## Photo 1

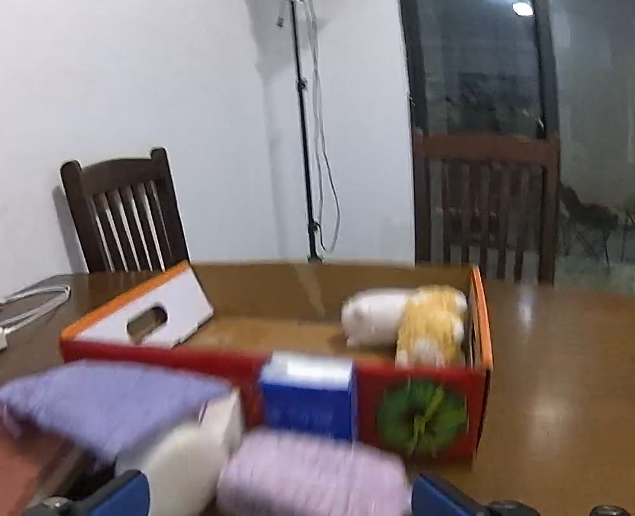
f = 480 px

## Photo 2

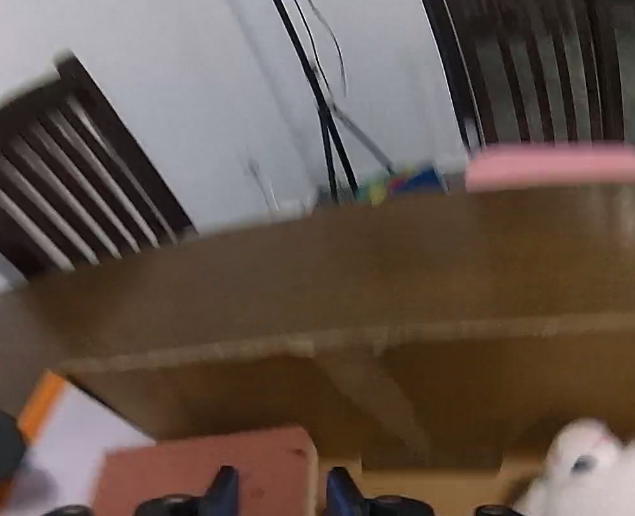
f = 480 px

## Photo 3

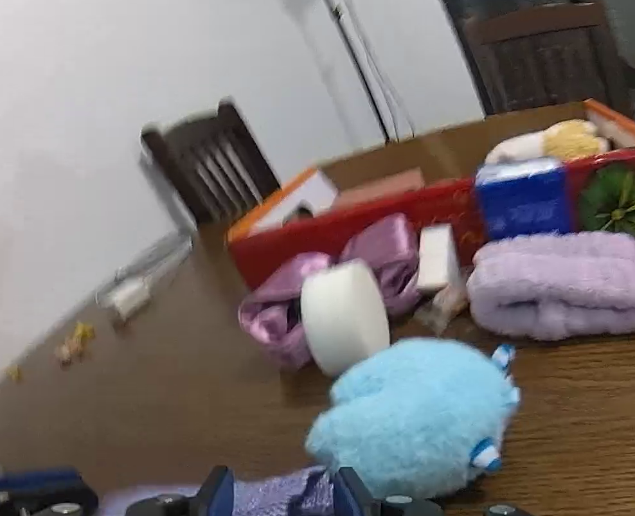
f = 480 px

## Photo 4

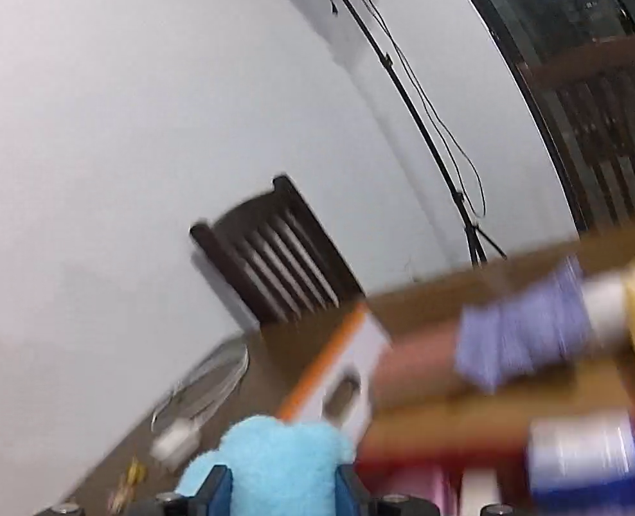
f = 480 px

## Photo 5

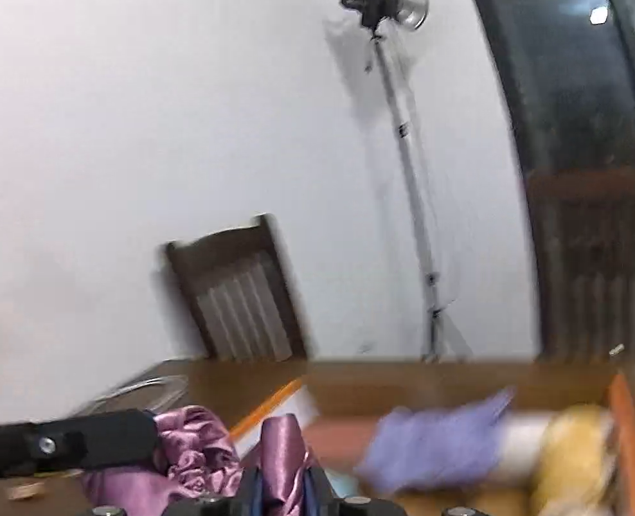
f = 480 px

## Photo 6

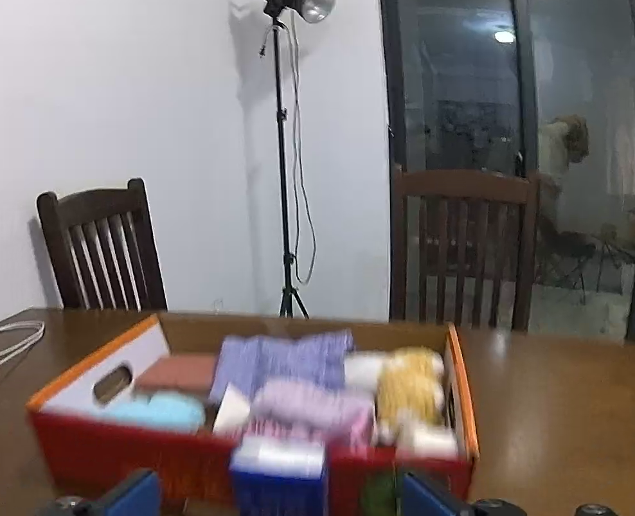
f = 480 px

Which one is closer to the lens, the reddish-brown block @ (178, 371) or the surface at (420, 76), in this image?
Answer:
The reddish-brown block @ (178, 371)
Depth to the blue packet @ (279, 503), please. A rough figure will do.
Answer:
24 cm
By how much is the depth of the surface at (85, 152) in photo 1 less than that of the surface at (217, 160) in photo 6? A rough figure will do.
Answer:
78 cm
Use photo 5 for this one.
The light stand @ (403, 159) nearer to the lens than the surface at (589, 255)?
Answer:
No
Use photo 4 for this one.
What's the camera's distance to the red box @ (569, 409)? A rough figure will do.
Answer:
29 cm
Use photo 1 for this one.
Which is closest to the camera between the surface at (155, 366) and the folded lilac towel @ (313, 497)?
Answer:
The folded lilac towel @ (313, 497)
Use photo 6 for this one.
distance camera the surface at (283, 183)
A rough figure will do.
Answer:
185 cm
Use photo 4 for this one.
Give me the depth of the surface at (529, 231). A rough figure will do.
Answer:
186 cm
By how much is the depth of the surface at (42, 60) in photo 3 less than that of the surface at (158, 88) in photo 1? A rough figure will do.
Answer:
50 cm
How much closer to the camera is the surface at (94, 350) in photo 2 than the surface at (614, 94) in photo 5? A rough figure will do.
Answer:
125 cm
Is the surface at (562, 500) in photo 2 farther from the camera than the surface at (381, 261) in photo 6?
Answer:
No
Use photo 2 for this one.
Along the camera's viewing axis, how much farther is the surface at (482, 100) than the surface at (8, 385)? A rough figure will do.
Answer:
53 cm
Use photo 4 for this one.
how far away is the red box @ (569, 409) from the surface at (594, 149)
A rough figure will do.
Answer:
101 cm
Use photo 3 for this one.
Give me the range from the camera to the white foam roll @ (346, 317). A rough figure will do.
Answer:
24 cm
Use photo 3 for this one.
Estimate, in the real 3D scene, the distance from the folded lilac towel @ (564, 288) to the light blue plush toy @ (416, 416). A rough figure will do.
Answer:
11 cm
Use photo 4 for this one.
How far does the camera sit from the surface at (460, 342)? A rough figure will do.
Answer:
38 cm
